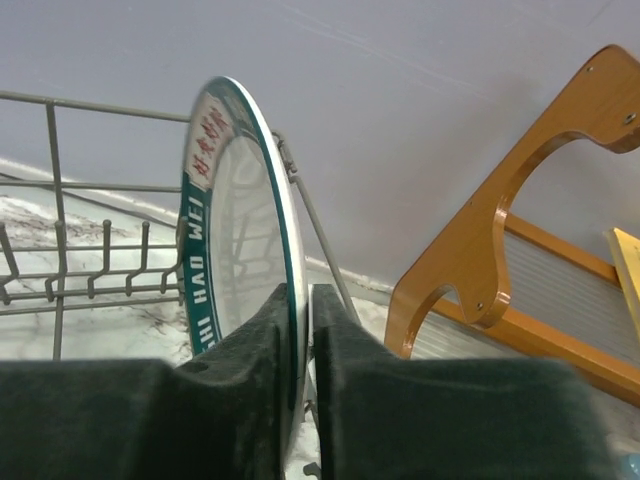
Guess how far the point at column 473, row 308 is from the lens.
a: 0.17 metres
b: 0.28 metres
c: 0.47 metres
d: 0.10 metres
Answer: b
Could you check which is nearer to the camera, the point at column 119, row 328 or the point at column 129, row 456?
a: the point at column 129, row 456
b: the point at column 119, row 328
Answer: a
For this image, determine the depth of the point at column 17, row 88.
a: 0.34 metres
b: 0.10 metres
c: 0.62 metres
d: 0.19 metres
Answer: a
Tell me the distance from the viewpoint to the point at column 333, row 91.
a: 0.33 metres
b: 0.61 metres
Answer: a
